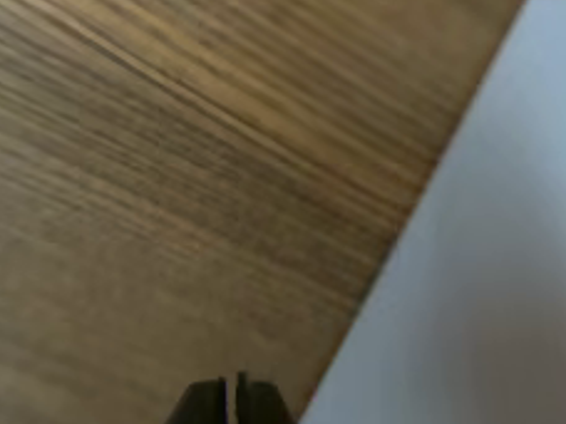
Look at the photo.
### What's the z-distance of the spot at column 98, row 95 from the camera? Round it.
16cm

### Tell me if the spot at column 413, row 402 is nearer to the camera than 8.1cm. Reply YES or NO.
NO

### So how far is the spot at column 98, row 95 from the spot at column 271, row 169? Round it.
4cm

